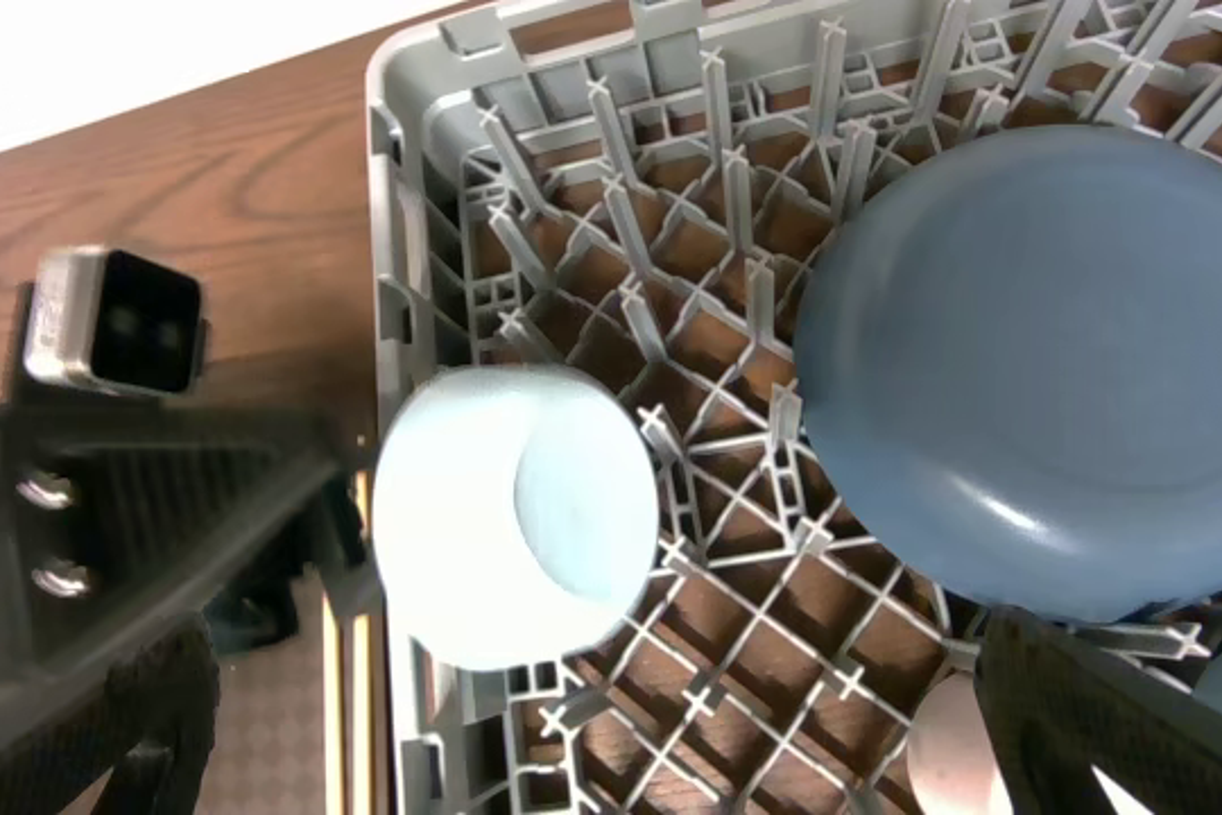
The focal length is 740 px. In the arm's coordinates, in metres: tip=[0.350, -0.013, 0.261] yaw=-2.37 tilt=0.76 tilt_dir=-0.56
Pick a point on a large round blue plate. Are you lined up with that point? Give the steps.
Large round blue plate: pixel (1042, 361)
Spot straight below the gripper: (726, 649)
Error right in the picture ≈ 0.117 m
Error up in the picture ≈ 0.096 m
Picture right, in the arm's axes = (cos(yaw), sin(yaw)) = (cos(-2.37), sin(-2.37)) = (-0.717, -0.697)
Picture up, in the arm's axes = (-sin(yaw), cos(yaw)) = (0.697, -0.717)
Move = error right × picture right + error up × picture up = 0.117 × (-0.717, -0.697) + 0.096 × (0.697, -0.717) = (-0.017, -0.150) m
New position = tip + move = (0.350, -0.013) + (-0.017, -0.150) = (0.333, -0.163) m
Length of the move = √((-0.017)² + (-0.150)²) = 0.151 m
Lined up (within 0.02 m)? 0.151 ≥ 0.02, so no
